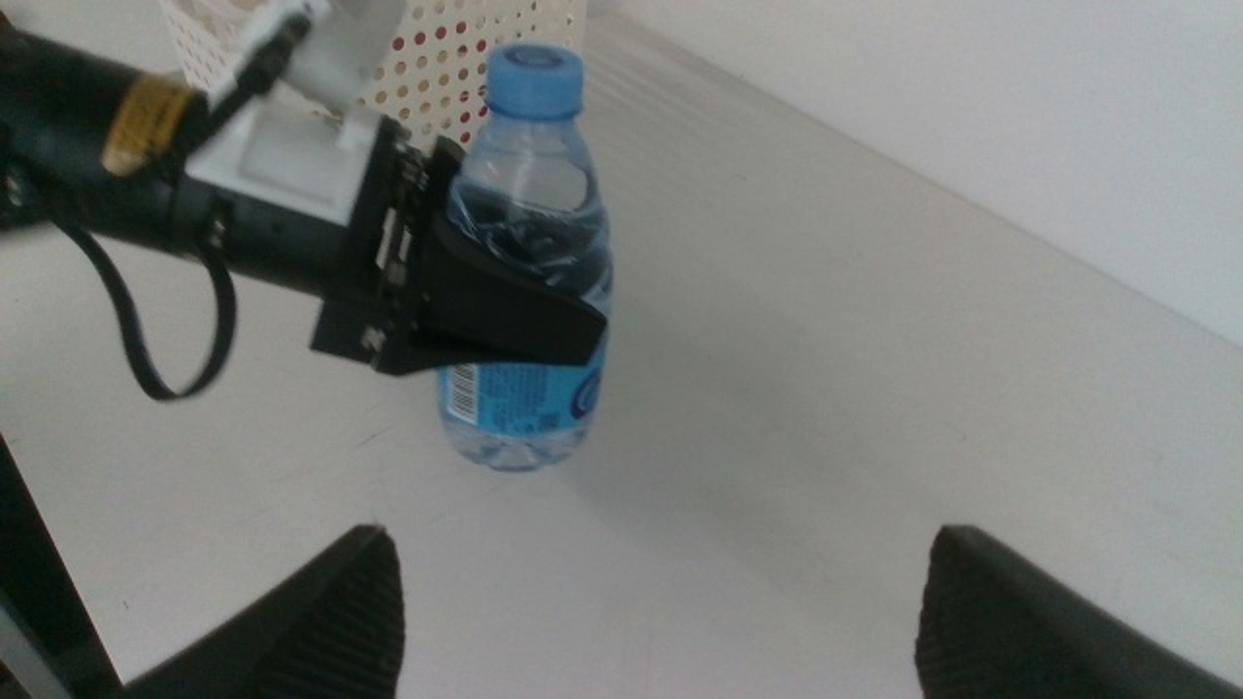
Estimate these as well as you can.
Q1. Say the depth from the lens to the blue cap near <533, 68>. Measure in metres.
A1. ~0.278 m

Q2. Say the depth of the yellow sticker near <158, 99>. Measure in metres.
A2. ~0.257 m

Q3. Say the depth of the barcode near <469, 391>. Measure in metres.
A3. ~0.333 m

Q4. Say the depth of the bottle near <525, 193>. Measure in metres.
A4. ~0.285 m

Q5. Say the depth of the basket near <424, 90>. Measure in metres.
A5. ~0.578 m

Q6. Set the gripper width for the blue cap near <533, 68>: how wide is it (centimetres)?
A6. ~3.0 cm

